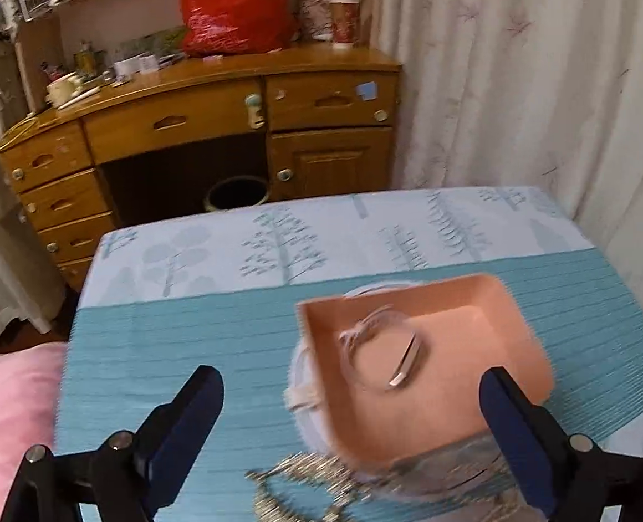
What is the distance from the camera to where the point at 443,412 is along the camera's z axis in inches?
9.28

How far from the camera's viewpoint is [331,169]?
94.6 centimetres

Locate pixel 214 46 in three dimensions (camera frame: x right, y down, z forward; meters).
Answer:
(-0.311, -0.603, 0.788)

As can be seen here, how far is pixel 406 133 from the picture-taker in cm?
85.4

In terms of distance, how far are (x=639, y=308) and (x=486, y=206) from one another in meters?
0.263

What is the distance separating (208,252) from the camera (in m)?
0.367

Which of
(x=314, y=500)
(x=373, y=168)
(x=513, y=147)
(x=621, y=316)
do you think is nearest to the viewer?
(x=314, y=500)

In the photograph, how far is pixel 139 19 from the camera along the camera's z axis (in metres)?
0.900

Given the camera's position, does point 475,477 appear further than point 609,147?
No

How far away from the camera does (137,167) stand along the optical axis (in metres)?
0.996

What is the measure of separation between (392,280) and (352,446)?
171 mm

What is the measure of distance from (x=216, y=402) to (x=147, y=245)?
336mm

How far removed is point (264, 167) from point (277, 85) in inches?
14.00

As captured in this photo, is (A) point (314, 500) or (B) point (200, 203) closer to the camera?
(A) point (314, 500)

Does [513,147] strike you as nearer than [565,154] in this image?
No

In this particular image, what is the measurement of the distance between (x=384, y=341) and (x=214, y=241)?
22.1cm

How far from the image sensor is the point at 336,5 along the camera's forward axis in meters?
0.783

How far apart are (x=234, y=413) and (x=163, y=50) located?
131.9 centimetres

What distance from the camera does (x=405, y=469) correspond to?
0.208 meters

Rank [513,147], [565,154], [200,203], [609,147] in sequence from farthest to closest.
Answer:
[200,203]
[513,147]
[565,154]
[609,147]

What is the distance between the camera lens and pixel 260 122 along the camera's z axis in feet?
2.657

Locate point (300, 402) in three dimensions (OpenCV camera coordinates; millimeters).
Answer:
(-16, 96, 220)

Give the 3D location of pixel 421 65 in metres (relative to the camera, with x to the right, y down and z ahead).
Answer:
(0.229, -0.471, 0.695)
